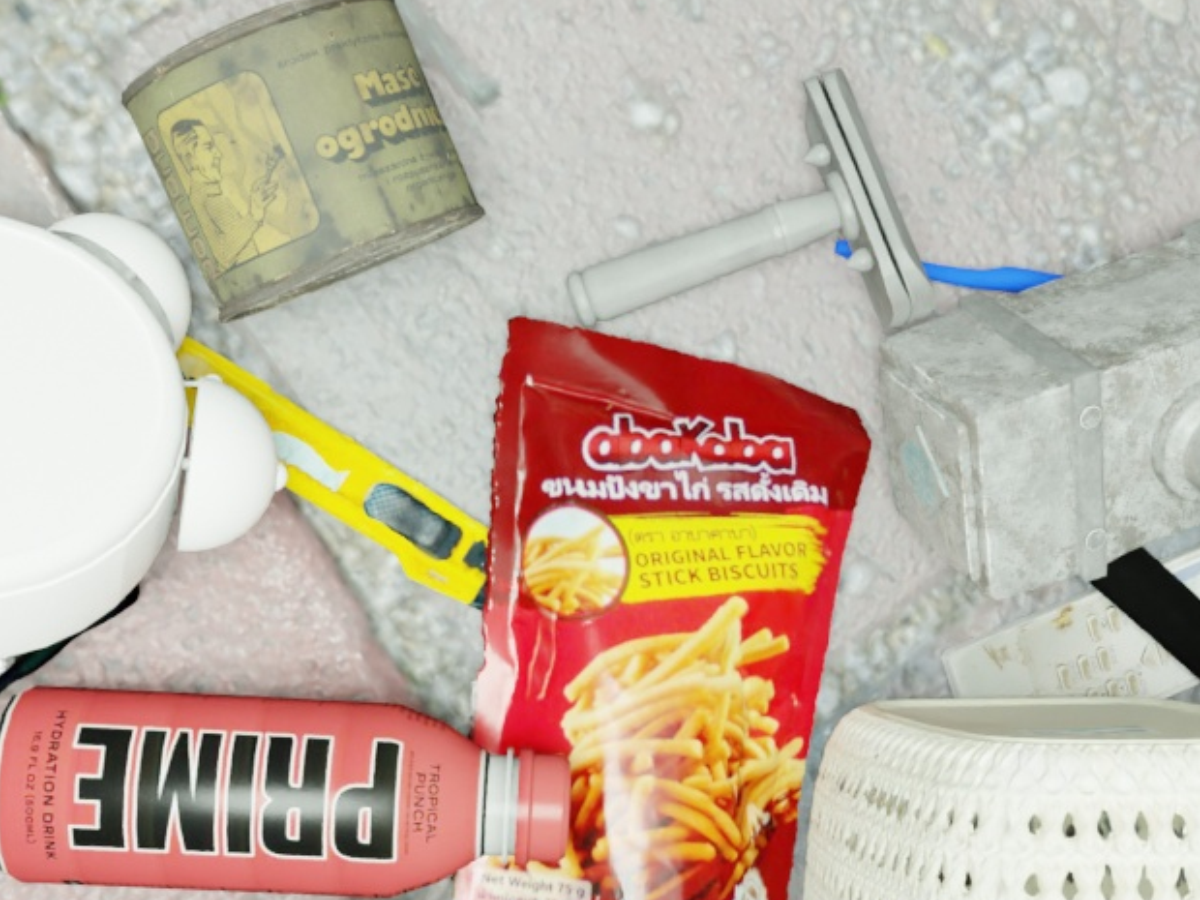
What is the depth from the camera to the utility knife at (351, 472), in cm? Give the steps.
Edge pixels: (181, 366), (485, 578)
Actual size parallel to the image plane ≈ 12.5 cm
Size in the image = √((485 - 181)² + (578 - 366)²) = 371 px
Focal length ≈ 1780 px
Depth = focal length × actual size / size in the image = 1780 × 12.5 / 371 = 60.0 cm
